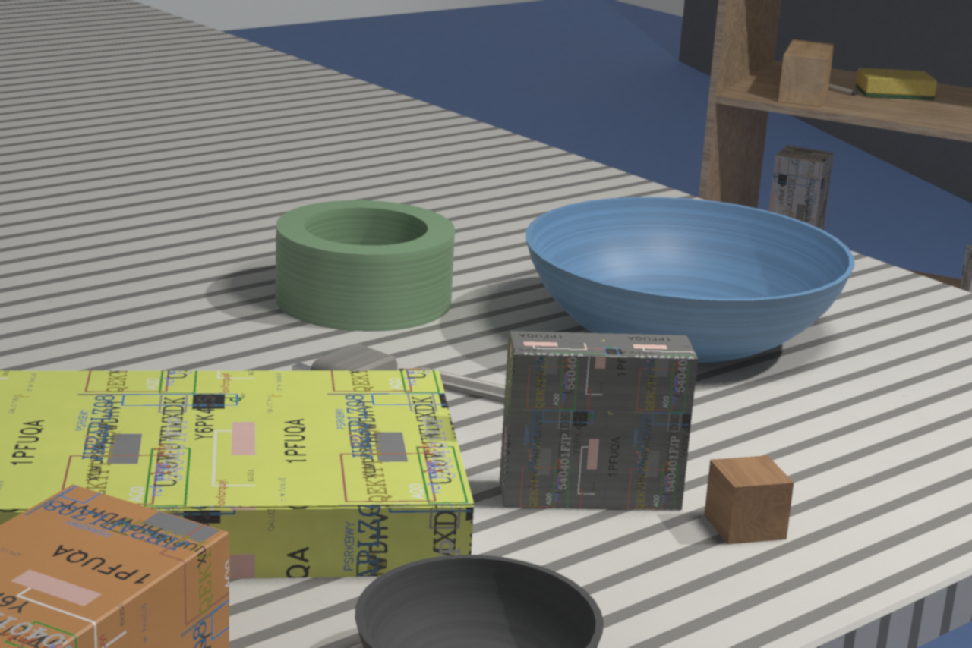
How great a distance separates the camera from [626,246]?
1077 mm

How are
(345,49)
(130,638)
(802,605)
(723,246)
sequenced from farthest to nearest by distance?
1. (345,49)
2. (723,246)
3. (802,605)
4. (130,638)

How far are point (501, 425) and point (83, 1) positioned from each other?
1206 mm

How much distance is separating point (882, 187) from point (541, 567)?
3.921m

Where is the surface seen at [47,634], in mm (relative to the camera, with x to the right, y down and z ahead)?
(-144, 102, 554)

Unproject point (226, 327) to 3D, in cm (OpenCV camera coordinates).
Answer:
(-15.2, 0.2, 99.3)

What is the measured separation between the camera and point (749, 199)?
9.165 feet

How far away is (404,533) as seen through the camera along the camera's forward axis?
2.369 ft

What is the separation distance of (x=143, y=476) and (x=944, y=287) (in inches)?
24.10

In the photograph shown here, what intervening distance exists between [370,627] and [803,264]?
486mm

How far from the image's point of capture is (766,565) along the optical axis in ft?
2.478

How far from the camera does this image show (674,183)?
4.374 m

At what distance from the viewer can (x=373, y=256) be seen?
3.224 ft

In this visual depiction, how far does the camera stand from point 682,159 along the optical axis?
459.9cm

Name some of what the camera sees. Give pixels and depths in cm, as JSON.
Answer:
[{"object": "box", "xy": [596, 420], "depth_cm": 78.1}, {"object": "block", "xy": [748, 499], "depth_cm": 76.6}]

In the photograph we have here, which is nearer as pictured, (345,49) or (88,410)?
(88,410)

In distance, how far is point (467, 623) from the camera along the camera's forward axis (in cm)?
67.9

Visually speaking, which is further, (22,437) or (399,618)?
(22,437)
